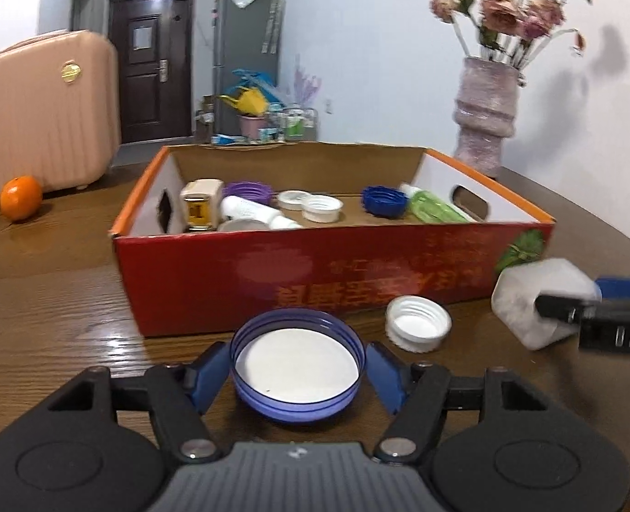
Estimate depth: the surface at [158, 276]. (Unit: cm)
approx. 16.9cm

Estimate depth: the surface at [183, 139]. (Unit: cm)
approx. 412.5cm

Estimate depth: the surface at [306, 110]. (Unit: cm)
approx. 201.5cm

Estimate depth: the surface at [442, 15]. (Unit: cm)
approx. 52.5cm

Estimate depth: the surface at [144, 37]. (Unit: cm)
approx. 336.9cm

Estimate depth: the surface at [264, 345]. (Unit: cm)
approx. 16.9cm

